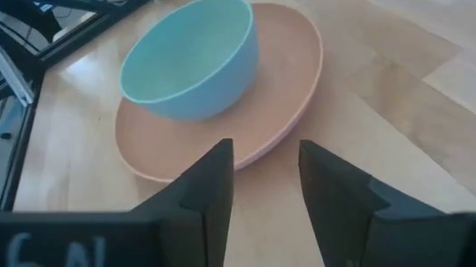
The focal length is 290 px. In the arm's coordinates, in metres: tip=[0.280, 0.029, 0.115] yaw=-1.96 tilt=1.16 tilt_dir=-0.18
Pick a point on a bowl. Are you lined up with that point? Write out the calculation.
Bowl: pixel (189, 64)
Spot straight below the gripper: (341, 251)
Error right in the image ≈ -0.122 m
Error up in the image ≈ 0.213 m
Image right, in the arm's axes = (cos(yaw), sin(yaw)) = (cos(-1.96), sin(-1.96)) = (-0.379, -0.925)
Image up, in the arm's axes = (-sin(yaw), cos(yaw)) = (0.925, -0.379)
Move = error right × image right + error up × image up = -0.122 × (-0.379, -0.925) + 0.213 × (0.925, -0.379) = (0.243, 0.032) m
Target = tip + move = (0.280, 0.029) + (0.243, 0.032) = (0.523, 0.061) m
Distance to move = √(0.243² + 0.032²) = 0.245 m
Lined up (within 0.02 m)? 0.245 ≥ 0.02, so no
